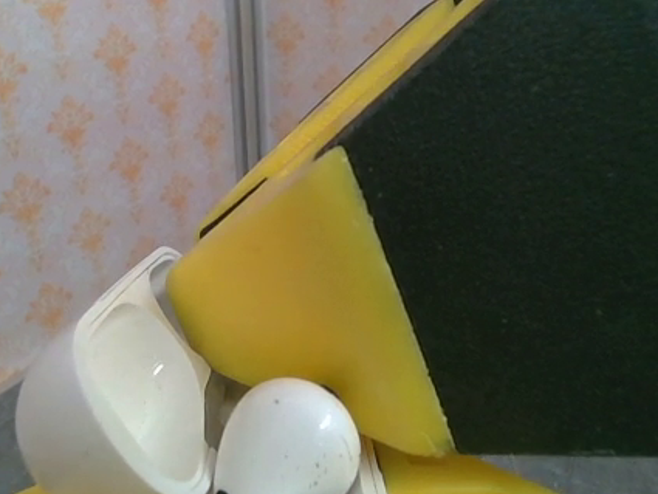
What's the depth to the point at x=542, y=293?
61 millimetres
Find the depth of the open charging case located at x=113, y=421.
61 millimetres
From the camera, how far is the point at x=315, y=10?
745 millimetres
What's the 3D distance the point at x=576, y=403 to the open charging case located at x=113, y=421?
48 millimetres
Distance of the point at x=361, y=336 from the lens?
66 millimetres
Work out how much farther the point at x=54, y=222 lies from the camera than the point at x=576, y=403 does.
556 millimetres
